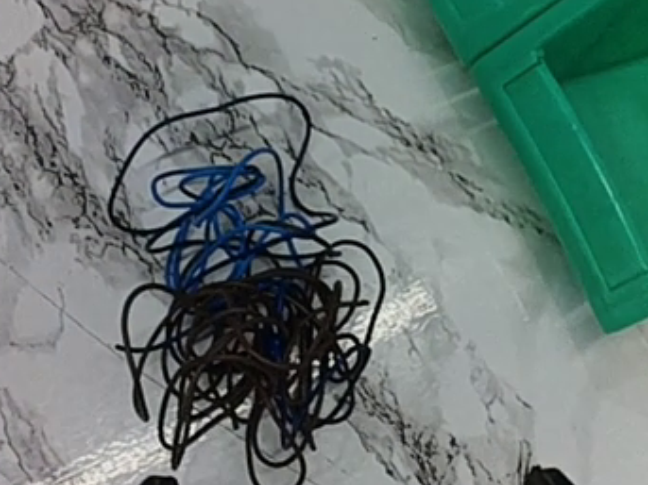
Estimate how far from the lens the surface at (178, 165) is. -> 25.2 cm
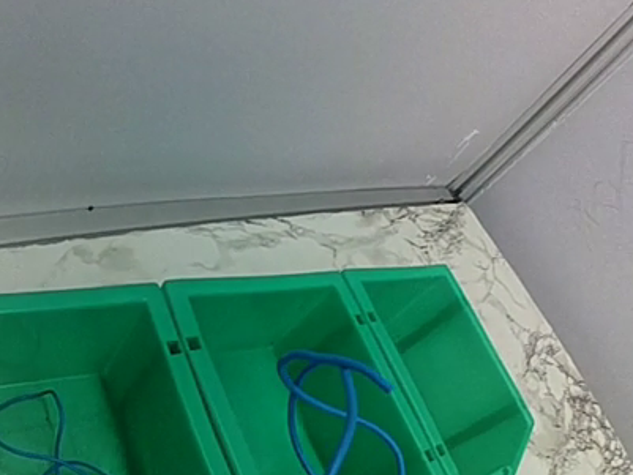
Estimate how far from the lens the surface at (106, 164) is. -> 33.5 cm
